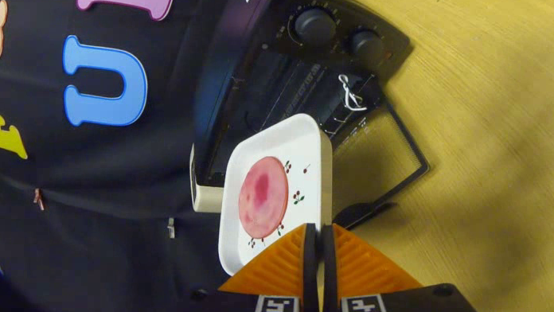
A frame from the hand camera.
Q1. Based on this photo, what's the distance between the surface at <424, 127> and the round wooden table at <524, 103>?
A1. My estimate is 12.0 cm.

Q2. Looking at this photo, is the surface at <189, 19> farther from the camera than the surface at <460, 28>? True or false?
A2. True.

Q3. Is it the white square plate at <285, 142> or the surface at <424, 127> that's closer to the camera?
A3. The white square plate at <285, 142>, it seems.

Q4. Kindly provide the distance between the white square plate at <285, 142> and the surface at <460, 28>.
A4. Close to 23.9 cm.

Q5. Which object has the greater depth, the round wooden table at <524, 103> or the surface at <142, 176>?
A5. That's the surface at <142, 176>.

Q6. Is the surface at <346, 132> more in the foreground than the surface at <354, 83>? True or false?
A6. False.

